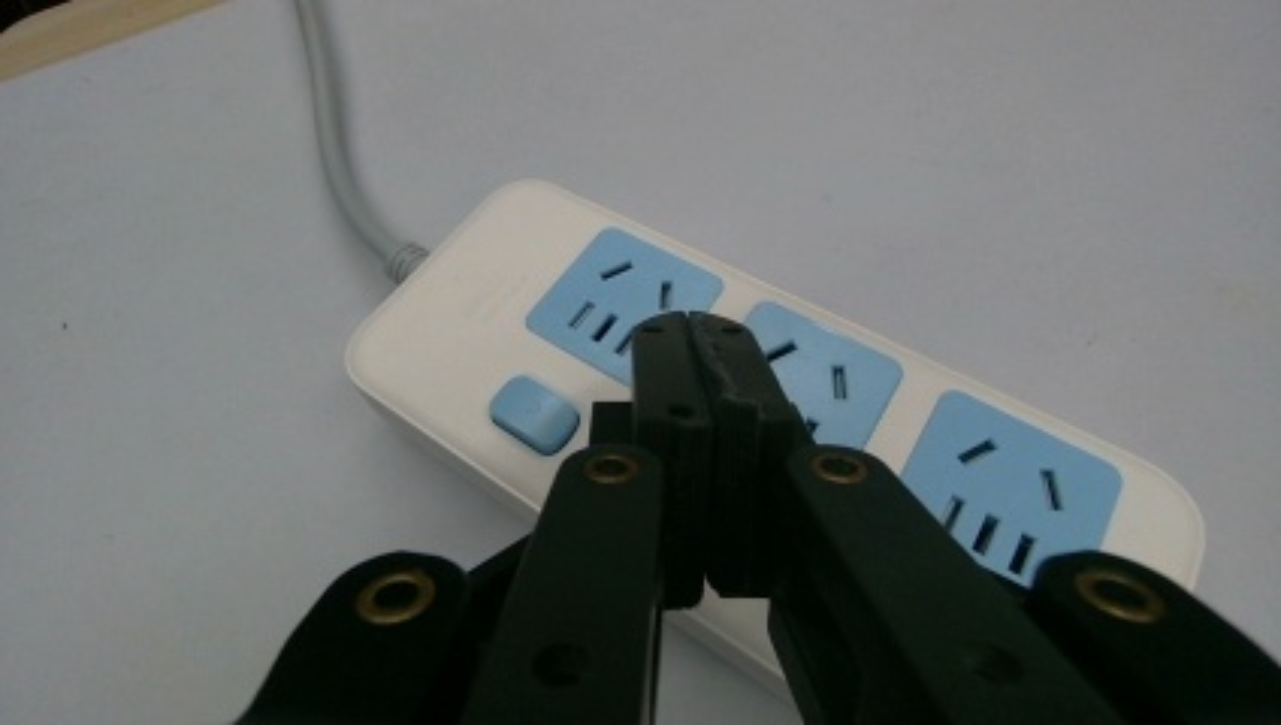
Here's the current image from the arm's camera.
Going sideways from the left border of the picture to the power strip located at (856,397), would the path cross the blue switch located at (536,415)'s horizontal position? yes
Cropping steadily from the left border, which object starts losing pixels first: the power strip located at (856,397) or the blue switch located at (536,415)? the blue switch
